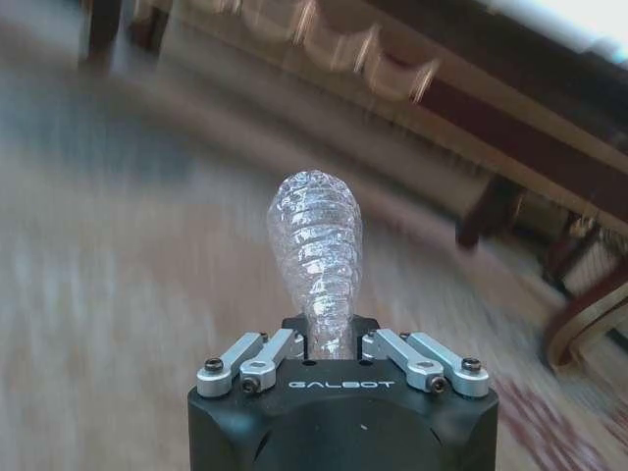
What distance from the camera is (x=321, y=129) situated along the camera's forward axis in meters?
1.767

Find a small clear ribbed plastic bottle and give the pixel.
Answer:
(314, 240)

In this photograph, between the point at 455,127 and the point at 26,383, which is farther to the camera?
the point at 455,127

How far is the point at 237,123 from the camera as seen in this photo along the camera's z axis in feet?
4.744

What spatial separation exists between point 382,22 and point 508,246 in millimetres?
1688

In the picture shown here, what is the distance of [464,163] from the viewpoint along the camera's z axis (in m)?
1.734

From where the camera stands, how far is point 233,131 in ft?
4.185

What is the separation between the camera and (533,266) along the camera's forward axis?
71.01 inches

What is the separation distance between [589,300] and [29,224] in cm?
94.2

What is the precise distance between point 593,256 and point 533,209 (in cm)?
119.9

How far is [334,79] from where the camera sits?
2.145 ft

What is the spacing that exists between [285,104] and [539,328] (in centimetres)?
133.1

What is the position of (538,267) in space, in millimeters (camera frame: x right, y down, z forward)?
(1101, 141, 1832)

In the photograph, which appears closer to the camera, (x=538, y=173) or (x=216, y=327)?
(x=216, y=327)

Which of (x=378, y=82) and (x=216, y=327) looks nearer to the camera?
(x=216, y=327)

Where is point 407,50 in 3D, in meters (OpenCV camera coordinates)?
(0.156, -0.297, 0.604)

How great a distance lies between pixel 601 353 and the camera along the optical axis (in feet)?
3.555

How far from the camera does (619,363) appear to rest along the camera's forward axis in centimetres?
107.9
